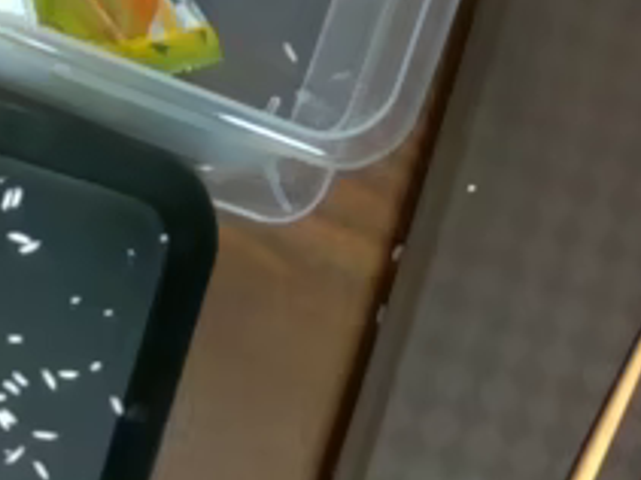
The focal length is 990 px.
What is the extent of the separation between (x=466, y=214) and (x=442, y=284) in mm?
26

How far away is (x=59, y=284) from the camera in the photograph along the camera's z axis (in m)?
0.308

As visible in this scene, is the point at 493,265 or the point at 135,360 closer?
the point at 135,360

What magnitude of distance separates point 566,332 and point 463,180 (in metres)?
0.066

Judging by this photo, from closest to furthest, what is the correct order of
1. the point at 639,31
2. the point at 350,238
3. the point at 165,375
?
the point at 165,375, the point at 350,238, the point at 639,31

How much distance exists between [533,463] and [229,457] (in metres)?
0.107

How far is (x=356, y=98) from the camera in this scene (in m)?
0.249

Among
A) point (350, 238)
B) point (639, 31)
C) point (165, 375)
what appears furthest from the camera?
point (639, 31)

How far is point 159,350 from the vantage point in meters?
0.313

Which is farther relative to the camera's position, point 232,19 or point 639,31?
point 639,31

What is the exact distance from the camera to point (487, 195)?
1.145ft

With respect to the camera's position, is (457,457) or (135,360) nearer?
(135,360)

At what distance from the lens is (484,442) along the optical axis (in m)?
0.341

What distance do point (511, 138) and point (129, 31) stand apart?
0.140 m

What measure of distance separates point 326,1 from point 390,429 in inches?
5.77

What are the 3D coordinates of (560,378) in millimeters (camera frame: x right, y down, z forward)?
(84, 49, 350)

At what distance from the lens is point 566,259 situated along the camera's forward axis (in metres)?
0.355

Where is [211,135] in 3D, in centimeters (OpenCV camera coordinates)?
(-2.7, -2.6, 24.1)

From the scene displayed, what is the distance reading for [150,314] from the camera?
31.5 cm

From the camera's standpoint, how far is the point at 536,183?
35.4cm

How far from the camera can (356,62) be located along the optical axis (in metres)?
0.336

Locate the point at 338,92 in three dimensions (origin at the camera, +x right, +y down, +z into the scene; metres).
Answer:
(0.006, -0.050, 0.334)
